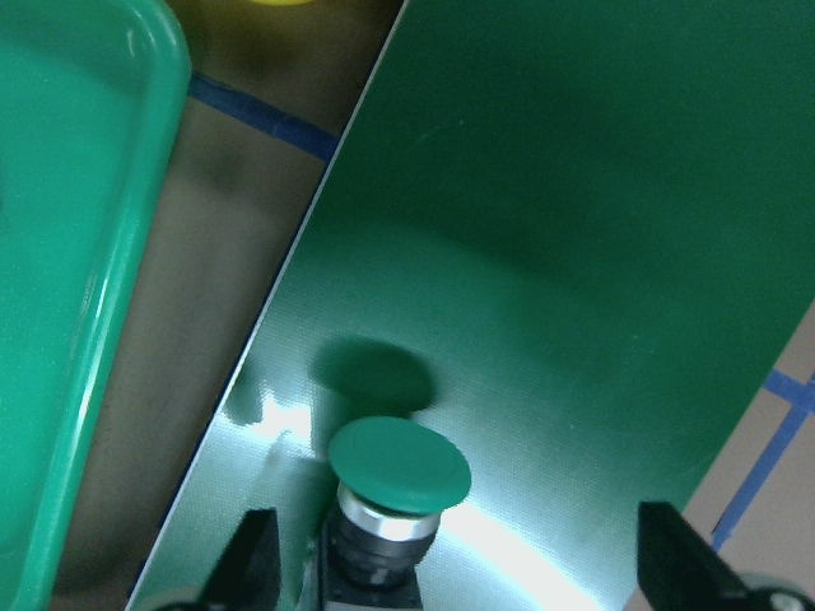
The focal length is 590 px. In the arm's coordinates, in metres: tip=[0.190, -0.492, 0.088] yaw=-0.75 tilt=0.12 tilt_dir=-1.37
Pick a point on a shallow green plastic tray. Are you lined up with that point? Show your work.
Shallow green plastic tray: pixel (94, 70)
Going straight down, the gripper lands at: (453, 518)
Gap right in the image: about -0.111 m
Gap up in the image: about 0.132 m
Image right, in the arm's axes = (cos(yaw), sin(yaw)) = (cos(-0.75), sin(-0.75)) = (0.732, -0.682)
Image up, in the arm's axes = (-sin(yaw), cos(yaw)) = (0.682, 0.732)
Move = gap right * image right + gap up * image up = -0.111 * (0.732, -0.682) + 0.132 * (0.682, 0.732) = (0.009, 0.172) m
Target = tip + move = (0.190, -0.492) + (0.009, 0.172) = (0.199, -0.320) m
Length of the move = sqrt(0.009^2 + 0.172^2) = 0.172 m
Lined up (within 0.02 m)? 0.172 >= 0.02, so no
